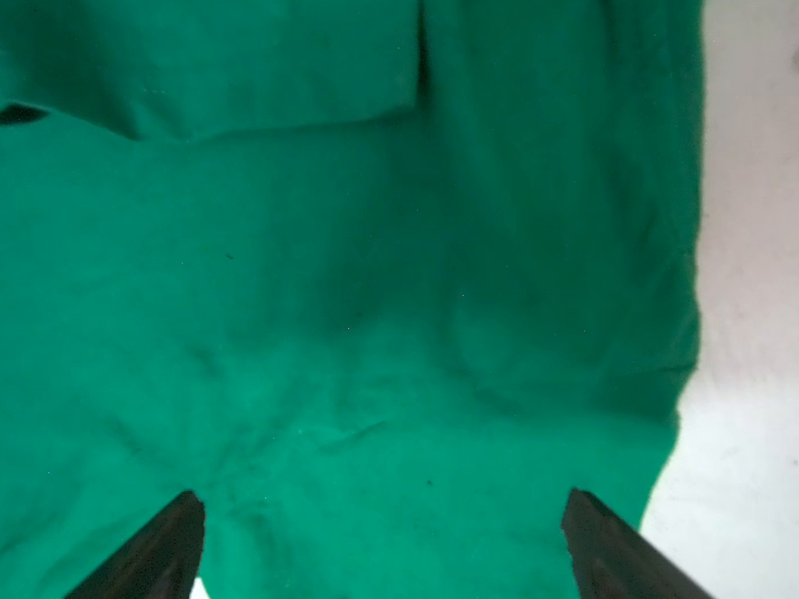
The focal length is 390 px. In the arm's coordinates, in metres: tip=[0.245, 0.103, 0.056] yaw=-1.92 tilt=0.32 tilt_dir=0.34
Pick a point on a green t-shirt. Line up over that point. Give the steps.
Green t-shirt: pixel (312, 283)
Going straight down, the gripper lands at: (402, 418)
Gap right in the picture ~ -0.031 m
Gap up in the picture ~ 0.044 m
Picture right, in the arm's axes = (cos(yaw), sin(yaw)) = (cos(-1.92), sin(-1.92)) = (-0.342, -0.940)
Picture up, in the arm's axes = (-sin(yaw), cos(yaw)) = (0.940, -0.342)
Move = gap right * picture right + gap up * picture up = -0.031 * (-0.342, -0.940) + 0.044 * (0.940, -0.342) = (0.052, 0.014) m
Target = tip + move = (0.245, 0.103) + (0.052, 0.014) = (0.297, 0.117) m
Length of the move = sqrt(0.052**2 + 0.014**2) = 0.054 m
Lined up already (within 0.02 m)? 0.054 >= 0.02, so no
